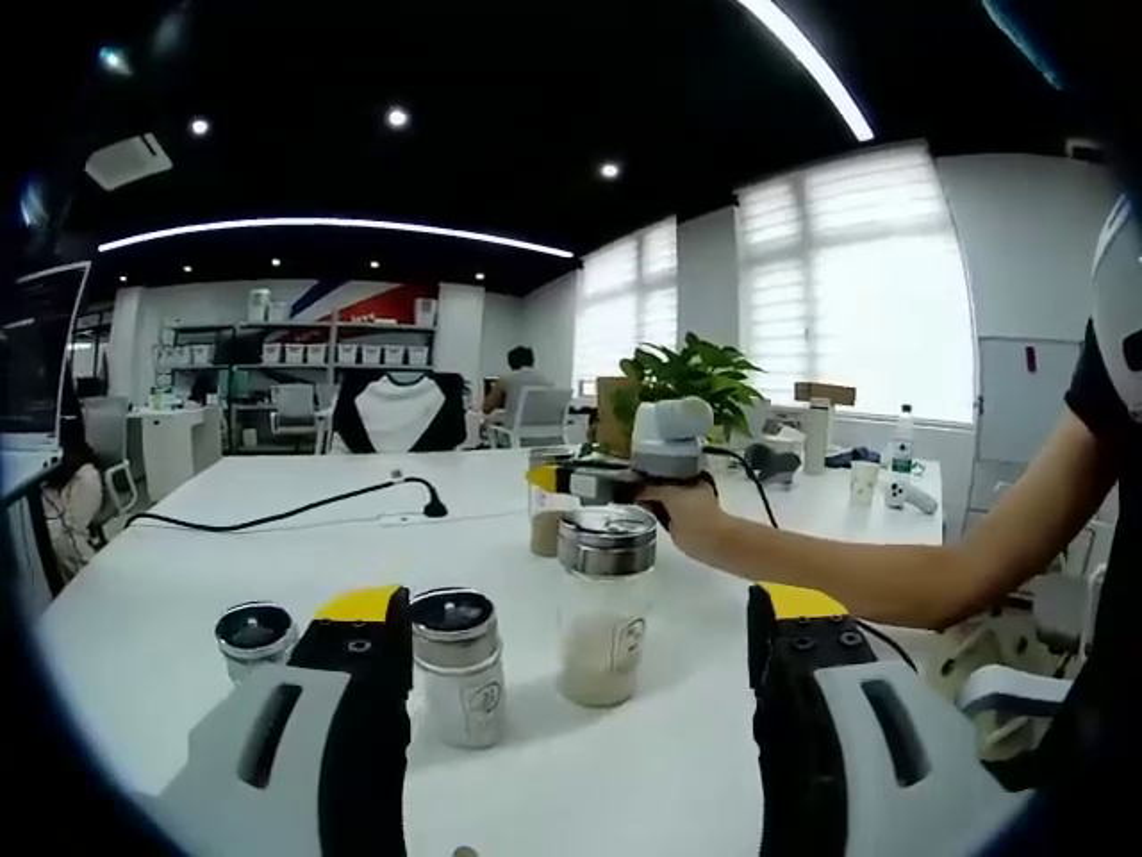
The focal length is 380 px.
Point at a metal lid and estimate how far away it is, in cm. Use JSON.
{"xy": [609, 540], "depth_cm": 17.9}
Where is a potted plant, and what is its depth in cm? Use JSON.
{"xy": [703, 370], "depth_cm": 92.8}
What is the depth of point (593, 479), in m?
0.35
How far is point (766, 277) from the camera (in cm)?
232.8
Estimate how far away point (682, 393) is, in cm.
89.8
